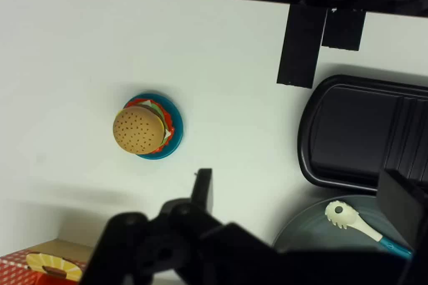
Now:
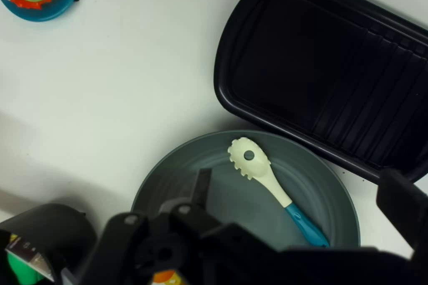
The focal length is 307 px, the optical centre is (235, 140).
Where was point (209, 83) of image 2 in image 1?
[295, 166]
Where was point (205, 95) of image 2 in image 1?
[293, 176]
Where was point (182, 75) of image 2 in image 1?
[272, 165]
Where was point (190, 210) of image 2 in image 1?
on the gripper
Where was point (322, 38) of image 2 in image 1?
[370, 113]
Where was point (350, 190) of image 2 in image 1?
hidden
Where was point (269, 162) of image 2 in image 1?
[356, 211]
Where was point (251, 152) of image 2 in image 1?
[340, 207]
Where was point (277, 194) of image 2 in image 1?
[370, 232]
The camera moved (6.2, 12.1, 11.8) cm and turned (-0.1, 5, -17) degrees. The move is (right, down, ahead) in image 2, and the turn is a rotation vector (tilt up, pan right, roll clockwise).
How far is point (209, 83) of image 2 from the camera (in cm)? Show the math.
Same point in image 1: (295, 166)
Lens distortion: small
Without the rotation = (295, 166) rotated by (0.1, -5, 17) degrees = (258, 177)
Shift in y = 177 - 83 = 94 px
Pixels from centre = 177 - 140 = 37 px
Depth = (focal length × move down - pixels from centre × move ahead) / shift = (307 × 12.1 - 37 × 11.8) / 94 = (3714.7 - 436.6) / 94 = 3278.1 / 94 = 34.9 cm
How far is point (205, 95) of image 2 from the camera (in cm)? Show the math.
Same point in image 1: (293, 176)
Lens distortion: small
Without the rotation = (293, 176) rotated by (0.1, -5, 17) degrees = (253, 186)
Shift in y = 186 - 95 = 91 px
Pixels from centre = 186 - 140 = 46 px
Depth = (focal length × move down - pixels from centre × move ahead) / shift = (307 × 12.1 - 46 × 11.8) / 91 = (3714.7 - 542.8) / 91 = 3171.9 / 91 = 34.9 cm
